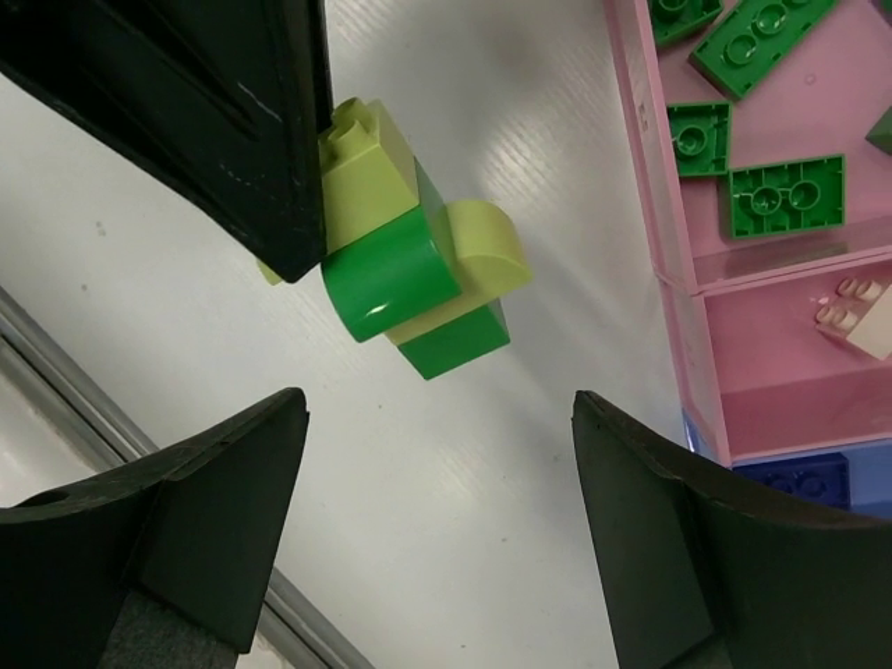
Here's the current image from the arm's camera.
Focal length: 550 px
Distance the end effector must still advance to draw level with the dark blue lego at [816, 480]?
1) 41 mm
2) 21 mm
1)
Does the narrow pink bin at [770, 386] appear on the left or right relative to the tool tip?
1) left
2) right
2)
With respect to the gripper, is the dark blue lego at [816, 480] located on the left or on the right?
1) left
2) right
2)
